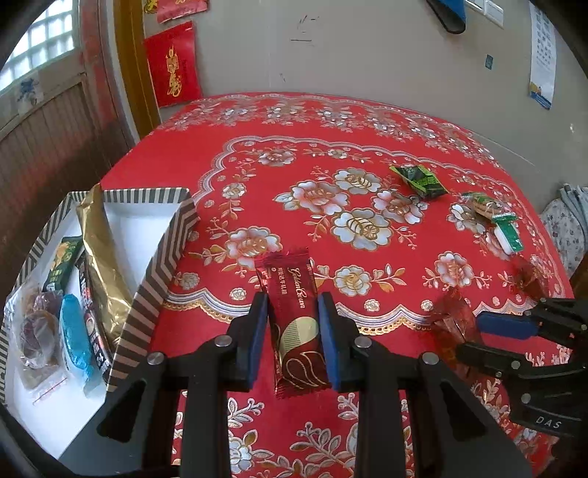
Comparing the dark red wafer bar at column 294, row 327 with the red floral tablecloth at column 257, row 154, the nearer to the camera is the dark red wafer bar.
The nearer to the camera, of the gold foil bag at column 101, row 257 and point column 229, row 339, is point column 229, row 339.
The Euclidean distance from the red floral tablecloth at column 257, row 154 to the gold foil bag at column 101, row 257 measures 22.8 cm.
